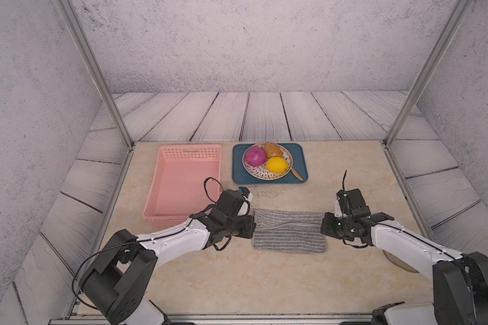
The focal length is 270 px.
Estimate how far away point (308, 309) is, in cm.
79.8
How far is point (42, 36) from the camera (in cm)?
74.8
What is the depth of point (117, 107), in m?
1.130
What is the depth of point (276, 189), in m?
1.075
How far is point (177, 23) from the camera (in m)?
0.889
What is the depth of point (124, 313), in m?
0.457
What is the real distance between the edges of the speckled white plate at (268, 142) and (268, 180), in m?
0.160
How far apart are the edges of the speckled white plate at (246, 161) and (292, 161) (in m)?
0.187
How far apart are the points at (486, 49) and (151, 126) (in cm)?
118.0
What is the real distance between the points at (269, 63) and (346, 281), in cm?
77.3
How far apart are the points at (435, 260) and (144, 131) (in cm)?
113.0
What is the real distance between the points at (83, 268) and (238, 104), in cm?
81.3
